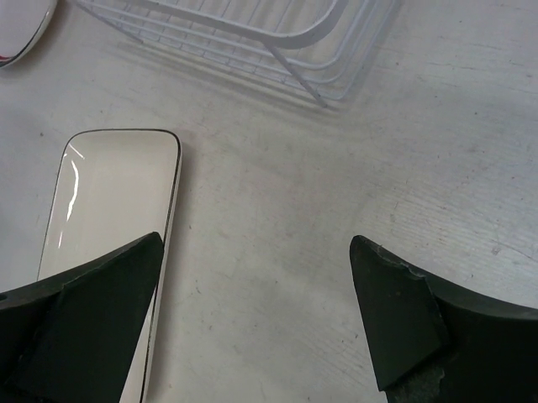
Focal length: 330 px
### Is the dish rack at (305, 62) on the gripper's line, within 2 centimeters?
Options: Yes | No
No

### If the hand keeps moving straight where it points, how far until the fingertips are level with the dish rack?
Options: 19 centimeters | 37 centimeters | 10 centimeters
19 centimeters

